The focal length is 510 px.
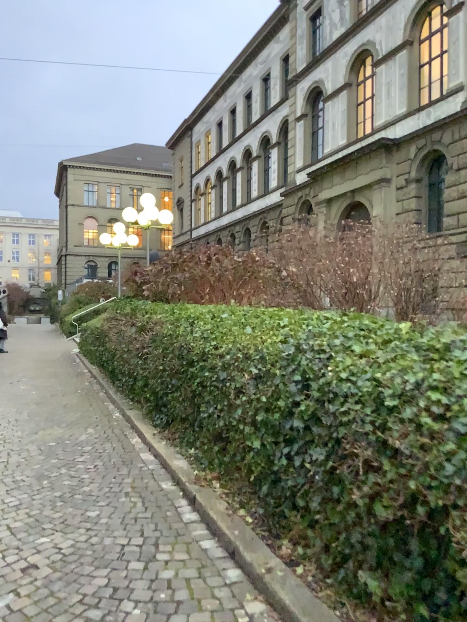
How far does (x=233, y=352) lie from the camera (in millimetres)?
4121

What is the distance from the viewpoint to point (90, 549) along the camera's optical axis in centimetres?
305

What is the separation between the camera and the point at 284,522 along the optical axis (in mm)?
3051

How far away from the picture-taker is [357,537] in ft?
7.81

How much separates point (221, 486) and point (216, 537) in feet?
2.05

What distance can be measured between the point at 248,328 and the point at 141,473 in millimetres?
1532

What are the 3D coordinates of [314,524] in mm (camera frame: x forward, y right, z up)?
(2695, 425, -1156)

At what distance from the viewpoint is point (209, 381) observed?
4.41 metres

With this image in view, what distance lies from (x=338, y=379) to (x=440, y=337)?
0.57m

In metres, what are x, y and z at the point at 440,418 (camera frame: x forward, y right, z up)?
(2.14, 0.86, -0.47)

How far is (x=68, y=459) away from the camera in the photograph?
4.74 meters

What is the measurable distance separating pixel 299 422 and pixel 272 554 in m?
0.72

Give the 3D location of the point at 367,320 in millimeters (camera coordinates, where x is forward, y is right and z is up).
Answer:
(3393, 888, -109)

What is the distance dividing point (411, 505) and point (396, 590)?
14.0 inches

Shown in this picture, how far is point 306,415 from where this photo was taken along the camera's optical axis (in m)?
2.95

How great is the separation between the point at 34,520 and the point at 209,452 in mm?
1385

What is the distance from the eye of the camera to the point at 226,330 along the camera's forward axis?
4645mm

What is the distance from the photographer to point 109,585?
8.72 feet
